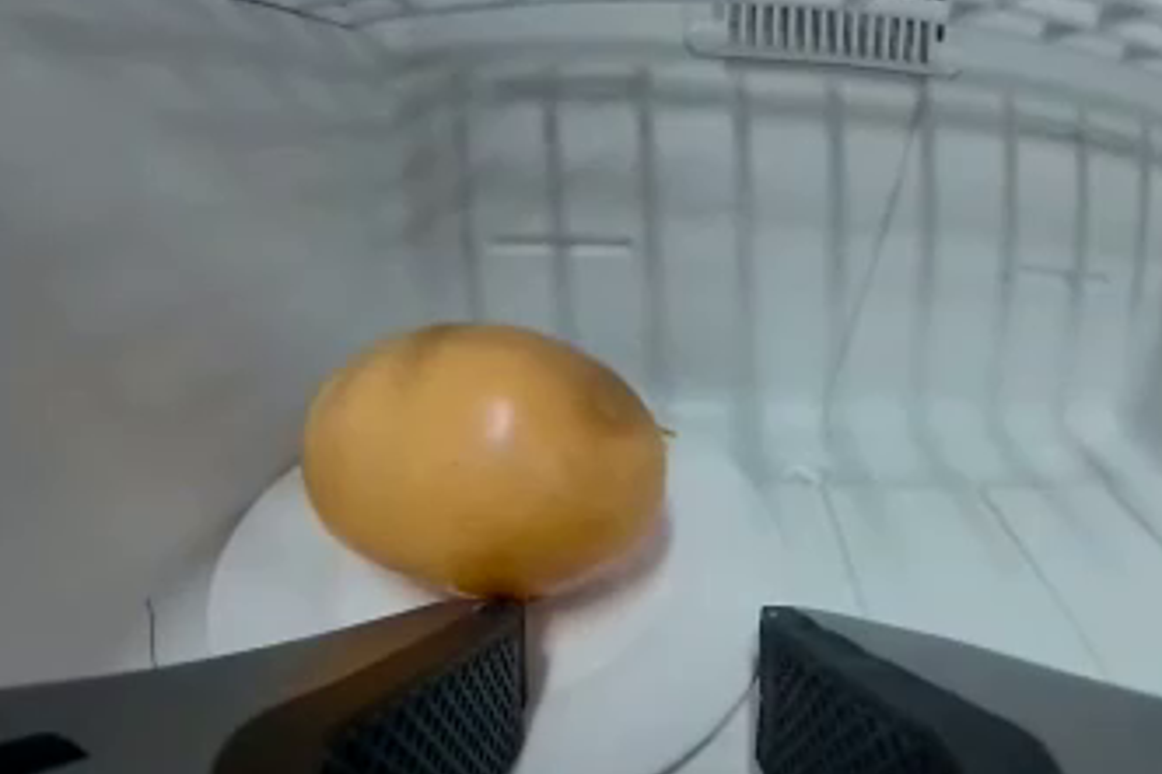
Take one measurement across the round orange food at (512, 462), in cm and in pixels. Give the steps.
Physical size ≈ 6.6 cm
Edges: (302, 462), (666, 462)
Size in the image = 666 - 302 = 364 px
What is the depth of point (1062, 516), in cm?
15.8
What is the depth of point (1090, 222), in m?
0.179
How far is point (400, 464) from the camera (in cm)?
7.9
